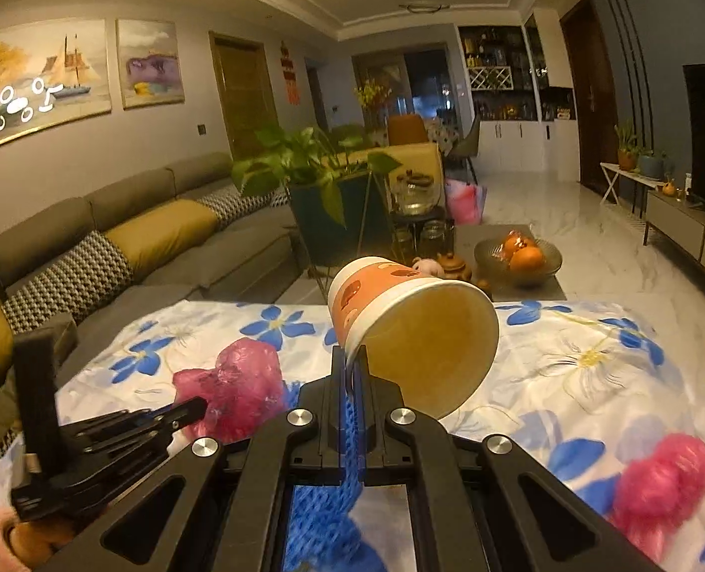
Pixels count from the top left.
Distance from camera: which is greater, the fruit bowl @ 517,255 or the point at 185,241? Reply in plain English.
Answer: Between the fruit bowl @ 517,255 and the point at 185,241, the more distant from the lens is the point at 185,241.
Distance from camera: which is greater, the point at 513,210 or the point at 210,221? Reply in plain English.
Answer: Between the point at 513,210 and the point at 210,221, the more distant from the lens is the point at 513,210.
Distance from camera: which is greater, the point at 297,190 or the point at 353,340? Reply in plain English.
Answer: Between the point at 297,190 and the point at 353,340, the more distant from the lens is the point at 297,190.
